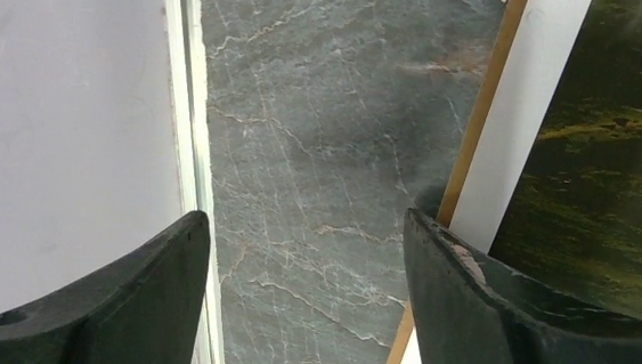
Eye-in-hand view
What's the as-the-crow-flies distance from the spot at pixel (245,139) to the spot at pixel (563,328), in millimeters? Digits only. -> 139
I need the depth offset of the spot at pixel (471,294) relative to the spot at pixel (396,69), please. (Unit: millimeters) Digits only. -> -48
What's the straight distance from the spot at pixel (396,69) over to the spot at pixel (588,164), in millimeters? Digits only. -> 55
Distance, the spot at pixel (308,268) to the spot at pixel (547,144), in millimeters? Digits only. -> 101
